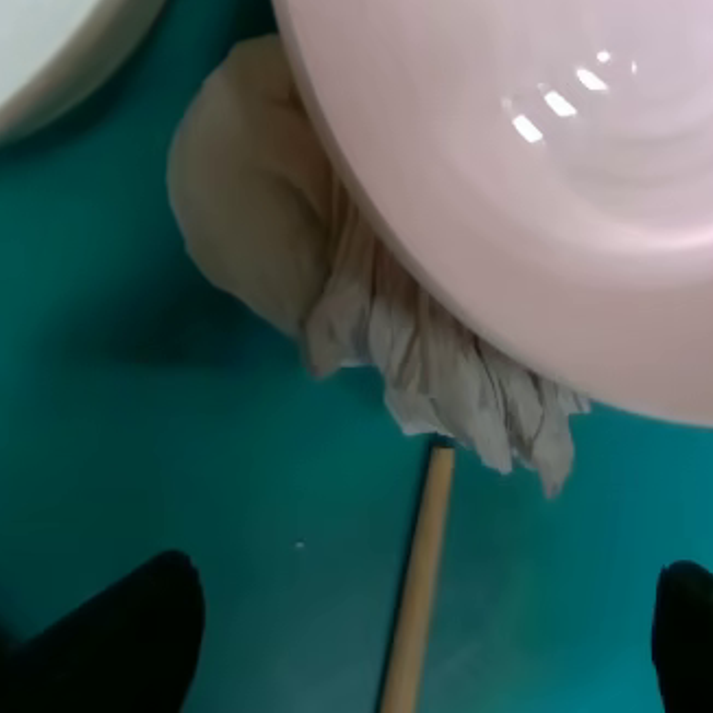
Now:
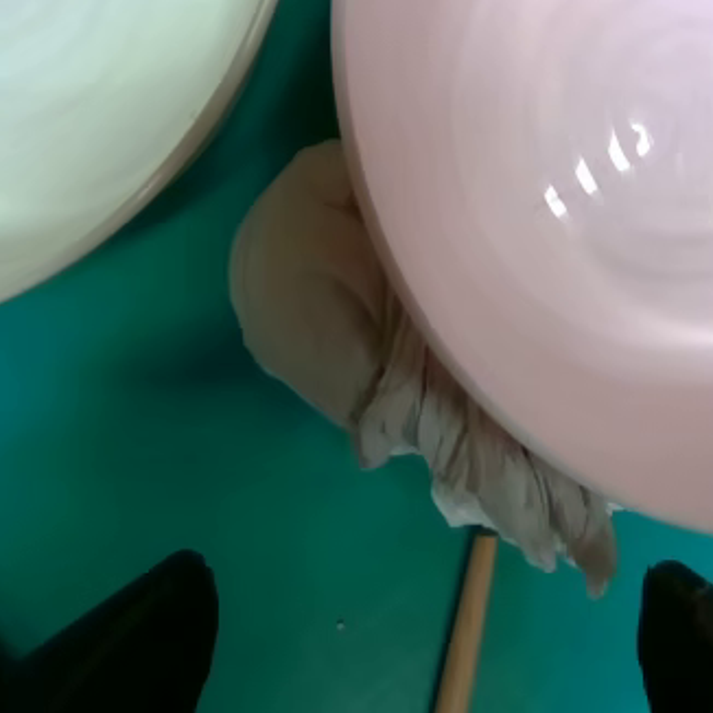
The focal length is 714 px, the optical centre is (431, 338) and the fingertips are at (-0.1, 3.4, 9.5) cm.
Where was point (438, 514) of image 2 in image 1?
[393, 423]
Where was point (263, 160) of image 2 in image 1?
[197, 63]
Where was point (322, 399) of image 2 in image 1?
[269, 306]
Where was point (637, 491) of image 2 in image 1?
[614, 392]
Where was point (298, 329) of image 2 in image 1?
[241, 233]
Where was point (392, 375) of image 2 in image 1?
[339, 276]
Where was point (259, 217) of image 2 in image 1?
[194, 118]
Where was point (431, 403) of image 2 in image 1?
[382, 305]
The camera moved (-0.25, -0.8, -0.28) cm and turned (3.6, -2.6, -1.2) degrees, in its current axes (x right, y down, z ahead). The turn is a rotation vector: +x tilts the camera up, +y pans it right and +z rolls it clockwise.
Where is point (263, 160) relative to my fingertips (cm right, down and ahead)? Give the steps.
Same point in image 1: (197, 63)
Lens distortion: small
With the camera's turn undone = (197, 63) rotated by (-3.6, 2.6, 1.2) degrees = (242, 112)
Disparity in y = 112 - 160 = -48 px
Pixels from centre = 112 - 338 = -226 px
Depth = (focal length * move down - pixels from centre * move ahead) / disparity = (714 * (-0.8) - (-226) * (-0.28)) / (-48) = (-571.2 - 63.28) / (-48) = -634.48 / (-48) = 13.2 cm
Right of the camera = (x - centre x) * depth / focal length = (263 - 431) * 13.2 / 714 = -3.1 cm
Down from the camera = (y - centre y) * depth / focal length = (160 - 338) * 13.2 / 714 = -3.3 cm
From the fingertips = (right, down, depth) - fingertips = (-3.1, -3.3, 13.2) - (-0.1, 3.4, 9.5) = (-3.0, -6.7, 3.7) cm
Between the fingers? no
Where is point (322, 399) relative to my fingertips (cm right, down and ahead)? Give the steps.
Same point in image 1: (269, 306)
Lens distortion: small
With the camera's turn undone = (269, 306) rotated by (-3.6, 2.6, 1.2) degrees = (303, 348)
Disparity in y = 348 - 399 = -51 px
Pixels from centre = 348 - 338 = 10 px
Depth = (focal length * move down - pixels from centre * move ahead) / disparity = (714 * (-0.8) - 10 * (-0.28)) / (-51) = (-571.2 - (-2.8)) / (-51) = -568.4 / (-51) = 11.1 cm
Right of the camera = (x - centre x) * depth / focal length = (322 - 431) * 11.1 / 714 = -1.7 cm
Down from the camera = (y - centre y) * depth / focal length = (399 - 338) * 11.1 / 714 = 0.9 cm
From the fingertips = (right, down, depth) - fingertips = (-1.7, 0.9, 11.1) - (-0.1, 3.4, 9.5) = (-1.6, -2.5, 1.6) cm
Between the fingers? no
